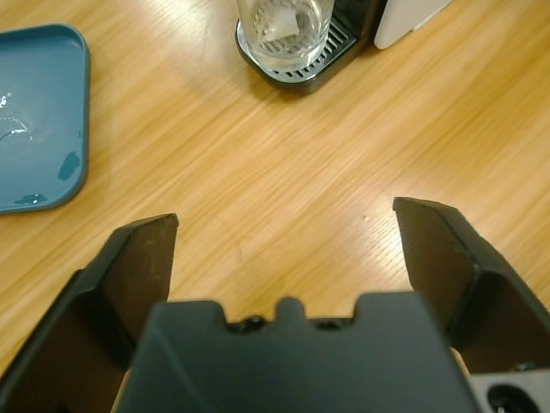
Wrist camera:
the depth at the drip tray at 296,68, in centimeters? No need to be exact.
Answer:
about 24 centimeters
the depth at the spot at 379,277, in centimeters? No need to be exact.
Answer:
about 23 centimeters
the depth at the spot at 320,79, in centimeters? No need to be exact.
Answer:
about 26 centimeters
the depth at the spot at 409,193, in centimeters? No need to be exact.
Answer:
about 24 centimeters
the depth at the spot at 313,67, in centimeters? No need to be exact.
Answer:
about 25 centimeters
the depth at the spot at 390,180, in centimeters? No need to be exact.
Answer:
about 25 centimeters
